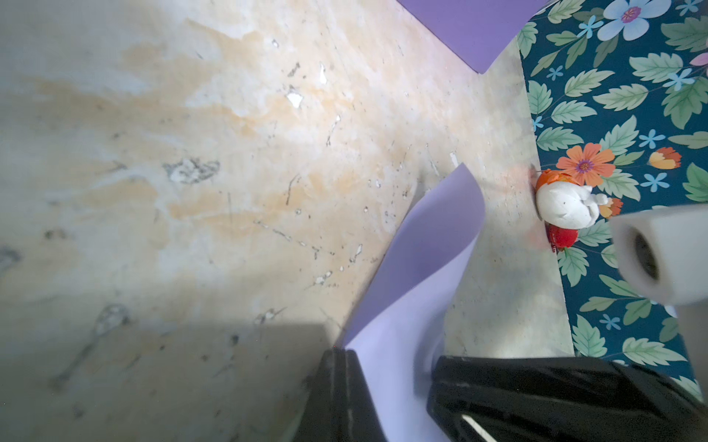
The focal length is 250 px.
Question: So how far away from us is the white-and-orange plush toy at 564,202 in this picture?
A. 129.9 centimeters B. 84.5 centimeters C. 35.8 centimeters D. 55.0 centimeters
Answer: C

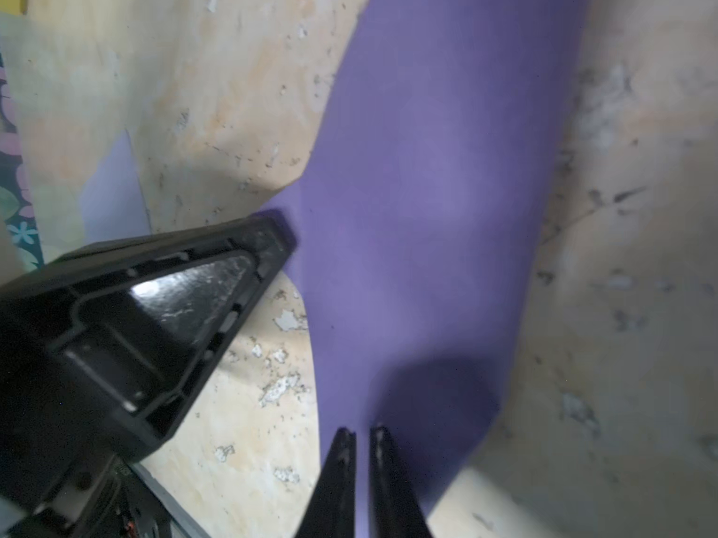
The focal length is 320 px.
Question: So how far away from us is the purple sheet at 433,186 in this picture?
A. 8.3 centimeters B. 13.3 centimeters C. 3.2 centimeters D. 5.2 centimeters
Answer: A

